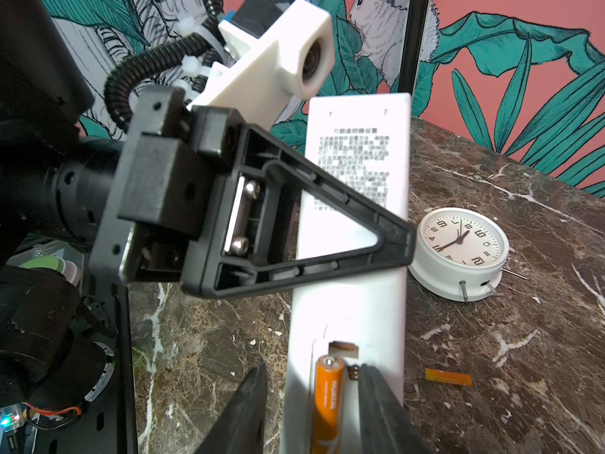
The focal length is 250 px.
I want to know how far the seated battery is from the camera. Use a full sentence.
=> The seated battery has a depth from the camera of 9.2 centimetres.
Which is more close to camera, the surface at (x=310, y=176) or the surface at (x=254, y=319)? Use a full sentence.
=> Between the surface at (x=310, y=176) and the surface at (x=254, y=319), the one that comes first in depth is the surface at (x=310, y=176).
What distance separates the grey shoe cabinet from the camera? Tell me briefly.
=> This photo doesn't show any grey shoe cabinet.
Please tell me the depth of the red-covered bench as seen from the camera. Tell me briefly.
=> The camera can't see the red-covered bench from here.
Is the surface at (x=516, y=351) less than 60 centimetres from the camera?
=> Yep
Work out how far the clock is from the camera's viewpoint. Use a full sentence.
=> The camera sees the clock at a depth of 31.2 centimetres.
